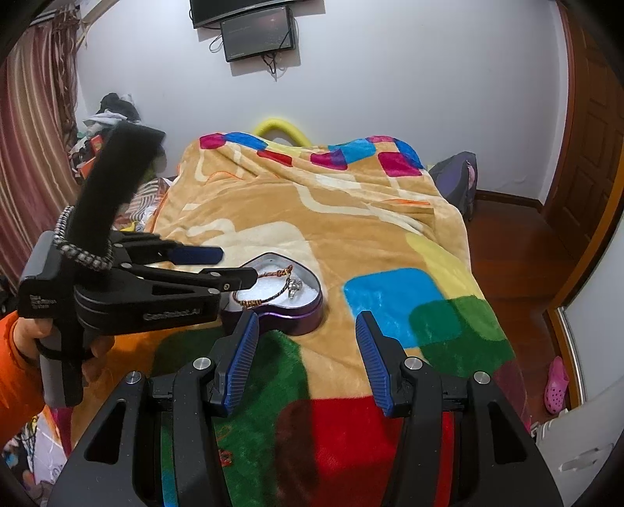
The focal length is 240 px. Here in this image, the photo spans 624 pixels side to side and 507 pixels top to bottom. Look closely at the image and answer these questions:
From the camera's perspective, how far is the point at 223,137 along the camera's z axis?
0.668 m

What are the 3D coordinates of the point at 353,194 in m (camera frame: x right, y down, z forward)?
(0.113, -0.147, 0.531)

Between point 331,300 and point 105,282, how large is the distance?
0.665 feet

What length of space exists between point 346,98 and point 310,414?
4.648 feet

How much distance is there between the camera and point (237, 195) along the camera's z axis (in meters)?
0.398

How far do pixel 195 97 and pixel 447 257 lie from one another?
5.342 ft

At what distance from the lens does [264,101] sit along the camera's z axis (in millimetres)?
1194

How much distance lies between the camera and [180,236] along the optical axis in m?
0.353

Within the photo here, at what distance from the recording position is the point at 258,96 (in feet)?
3.831

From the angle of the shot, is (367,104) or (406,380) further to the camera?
(367,104)

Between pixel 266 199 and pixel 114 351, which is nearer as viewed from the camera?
pixel 114 351

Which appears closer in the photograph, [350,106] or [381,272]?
[381,272]

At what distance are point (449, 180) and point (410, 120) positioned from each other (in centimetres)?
41.3

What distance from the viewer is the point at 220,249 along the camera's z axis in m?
0.227

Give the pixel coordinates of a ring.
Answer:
(293, 288)

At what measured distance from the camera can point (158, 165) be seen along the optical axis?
1.548 metres

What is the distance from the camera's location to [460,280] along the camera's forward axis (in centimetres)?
24.6

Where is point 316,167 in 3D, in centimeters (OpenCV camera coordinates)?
(3.6, -26.2, 66.3)
